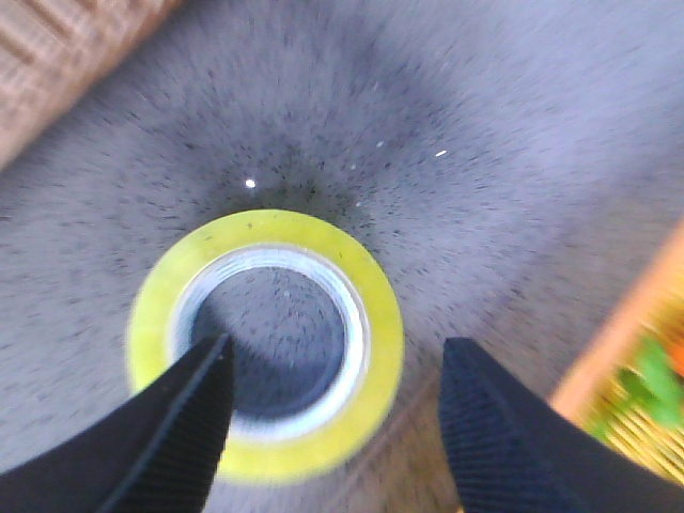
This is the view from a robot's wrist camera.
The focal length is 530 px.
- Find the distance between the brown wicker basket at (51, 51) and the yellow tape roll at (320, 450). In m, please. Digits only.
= 0.200
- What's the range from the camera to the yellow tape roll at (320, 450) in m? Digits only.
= 0.216
